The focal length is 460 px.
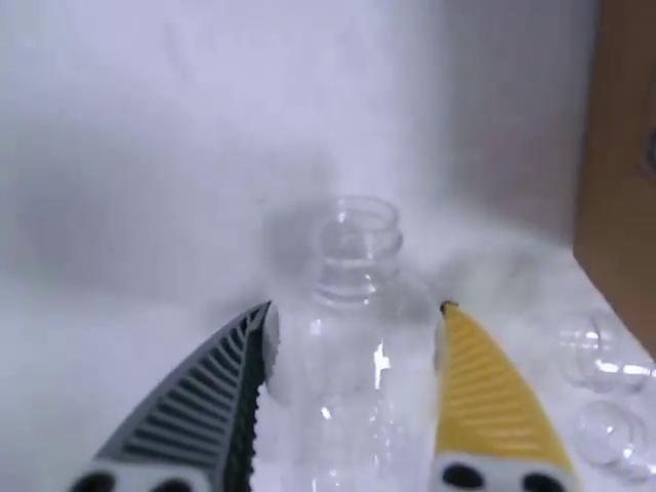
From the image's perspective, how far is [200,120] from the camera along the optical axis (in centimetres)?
9.6

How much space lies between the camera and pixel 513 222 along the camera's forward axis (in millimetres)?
113

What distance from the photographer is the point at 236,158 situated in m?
0.101

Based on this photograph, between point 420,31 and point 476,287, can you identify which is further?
point 476,287

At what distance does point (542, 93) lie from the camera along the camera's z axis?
0.095 m

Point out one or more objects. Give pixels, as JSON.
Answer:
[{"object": "clear bottle", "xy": [356, 309]}]

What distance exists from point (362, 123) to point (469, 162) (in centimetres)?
2.6

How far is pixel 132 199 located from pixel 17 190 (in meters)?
0.025

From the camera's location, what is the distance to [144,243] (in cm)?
11.4

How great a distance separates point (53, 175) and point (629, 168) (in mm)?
117

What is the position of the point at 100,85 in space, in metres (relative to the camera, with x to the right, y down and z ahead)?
(-0.043, -0.031, 0.091)

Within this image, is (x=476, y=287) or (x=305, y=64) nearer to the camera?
(x=305, y=64)

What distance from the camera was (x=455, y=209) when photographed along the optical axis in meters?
0.111

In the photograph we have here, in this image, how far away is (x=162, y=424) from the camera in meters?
0.085

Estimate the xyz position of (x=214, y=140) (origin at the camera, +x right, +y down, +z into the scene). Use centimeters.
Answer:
(-2.2, -2.1, 9.9)

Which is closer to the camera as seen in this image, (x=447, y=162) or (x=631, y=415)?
(x=447, y=162)

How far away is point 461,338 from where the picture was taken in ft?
0.363

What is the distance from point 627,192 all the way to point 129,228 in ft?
0.350
